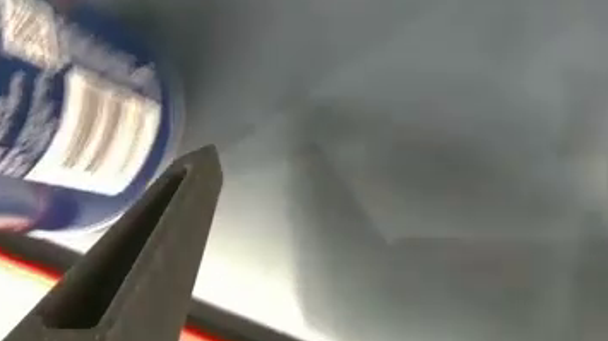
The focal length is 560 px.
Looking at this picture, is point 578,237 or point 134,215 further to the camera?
point 578,237

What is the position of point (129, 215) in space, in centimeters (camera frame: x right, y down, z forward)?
(-3.0, 0.8, 10.6)

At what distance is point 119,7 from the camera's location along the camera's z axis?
7.46 inches

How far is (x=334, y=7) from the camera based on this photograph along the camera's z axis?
0.172m

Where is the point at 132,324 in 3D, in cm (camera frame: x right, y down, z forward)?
(-2.5, 2.3, 8.9)

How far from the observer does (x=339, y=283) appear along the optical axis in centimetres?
15.6

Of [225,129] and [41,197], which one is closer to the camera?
[41,197]

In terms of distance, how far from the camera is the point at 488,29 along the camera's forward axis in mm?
160

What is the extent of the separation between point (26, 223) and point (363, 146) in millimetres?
85

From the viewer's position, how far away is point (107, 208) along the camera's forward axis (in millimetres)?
158

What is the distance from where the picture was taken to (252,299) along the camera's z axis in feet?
0.531

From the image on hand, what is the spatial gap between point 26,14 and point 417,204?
0.100m

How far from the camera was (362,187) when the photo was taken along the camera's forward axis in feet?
0.525

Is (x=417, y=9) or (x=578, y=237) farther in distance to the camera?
(x=417, y=9)

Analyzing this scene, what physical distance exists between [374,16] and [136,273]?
0.108m

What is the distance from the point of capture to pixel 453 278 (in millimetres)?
149

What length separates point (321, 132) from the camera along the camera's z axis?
0.166m

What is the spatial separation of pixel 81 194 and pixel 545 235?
11.8 cm

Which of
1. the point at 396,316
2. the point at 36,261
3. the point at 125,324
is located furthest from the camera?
the point at 36,261

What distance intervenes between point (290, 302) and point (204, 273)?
2.6cm

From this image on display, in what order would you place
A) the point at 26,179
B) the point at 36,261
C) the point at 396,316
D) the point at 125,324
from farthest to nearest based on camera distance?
the point at 36,261 → the point at 396,316 → the point at 26,179 → the point at 125,324

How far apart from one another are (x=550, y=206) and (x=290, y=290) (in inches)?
2.97

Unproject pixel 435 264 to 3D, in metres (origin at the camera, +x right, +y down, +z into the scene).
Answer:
(0.036, 0.026, 0.151)
